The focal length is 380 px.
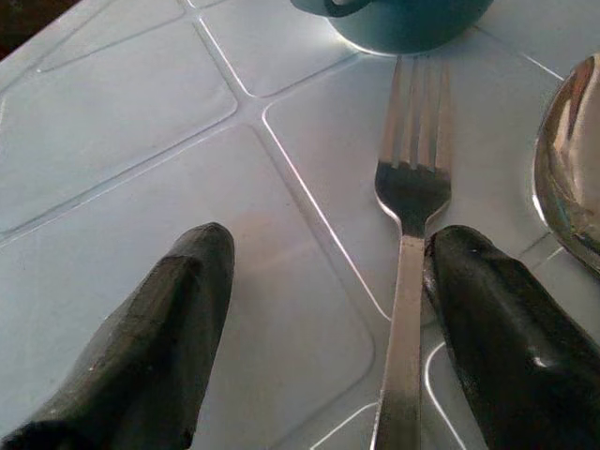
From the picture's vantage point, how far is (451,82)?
0.14 metres

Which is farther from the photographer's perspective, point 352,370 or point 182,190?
point 182,190

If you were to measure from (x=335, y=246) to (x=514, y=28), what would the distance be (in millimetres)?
123

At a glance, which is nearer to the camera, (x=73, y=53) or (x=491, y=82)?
(x=491, y=82)

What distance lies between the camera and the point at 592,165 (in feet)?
0.34

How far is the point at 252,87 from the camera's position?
0.15 m

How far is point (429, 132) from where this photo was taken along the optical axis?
12.7 cm

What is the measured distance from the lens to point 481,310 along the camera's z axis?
0.07 meters

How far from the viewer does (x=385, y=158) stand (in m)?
0.12

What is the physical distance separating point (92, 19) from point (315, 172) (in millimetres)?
154

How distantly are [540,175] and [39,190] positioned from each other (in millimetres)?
162

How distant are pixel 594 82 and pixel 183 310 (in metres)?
0.13

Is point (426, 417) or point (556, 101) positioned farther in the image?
point (556, 101)

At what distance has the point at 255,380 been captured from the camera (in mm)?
95

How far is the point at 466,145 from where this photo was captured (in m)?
0.12

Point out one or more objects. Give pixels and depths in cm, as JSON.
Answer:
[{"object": "dark blue ceramic mug", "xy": [403, 19], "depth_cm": 13.4}]

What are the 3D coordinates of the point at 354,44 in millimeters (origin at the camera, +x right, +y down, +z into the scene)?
(23, -73, 156)

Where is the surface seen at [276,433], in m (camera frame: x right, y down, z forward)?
(-0.005, 0.050, 0.090)
